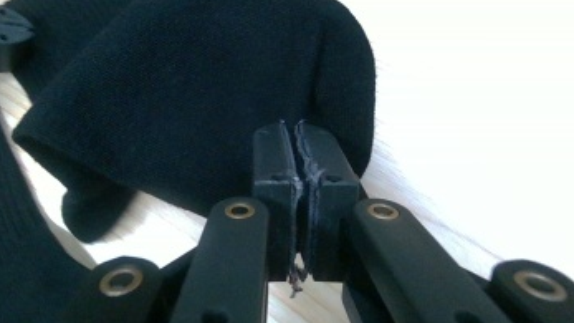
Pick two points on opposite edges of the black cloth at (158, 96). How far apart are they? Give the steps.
Actual size ~ 11.4 cm
Opposite edges: (13, 135), (367, 42)
Size in the image = sqrt((367 - 13)**2 + (135 - 42)**2) = 366 px
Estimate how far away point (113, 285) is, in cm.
5.8
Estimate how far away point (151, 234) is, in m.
0.139
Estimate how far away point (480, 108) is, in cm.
13.7
